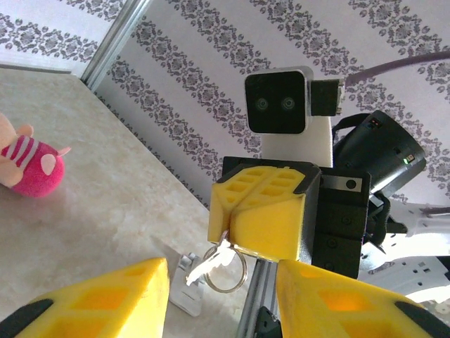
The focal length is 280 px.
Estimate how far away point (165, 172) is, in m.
0.730
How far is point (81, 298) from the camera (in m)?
0.066
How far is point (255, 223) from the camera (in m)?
0.124
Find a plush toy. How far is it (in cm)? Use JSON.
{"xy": [31, 165], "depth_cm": 37.0}
